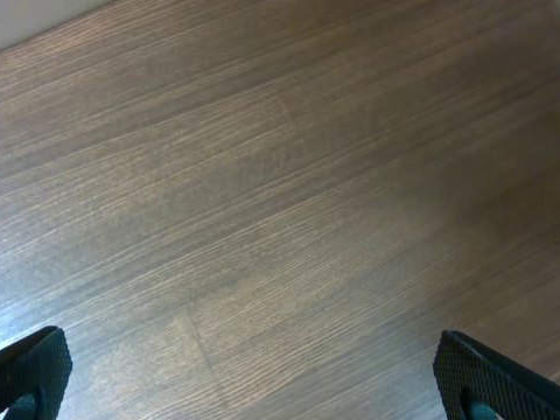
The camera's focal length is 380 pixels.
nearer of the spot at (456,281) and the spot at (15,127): spot at (15,127)
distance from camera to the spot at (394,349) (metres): 0.360
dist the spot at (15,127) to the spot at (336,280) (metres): 0.327
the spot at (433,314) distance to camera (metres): 0.370
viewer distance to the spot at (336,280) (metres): 0.358
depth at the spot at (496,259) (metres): 0.386
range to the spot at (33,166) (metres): 0.325
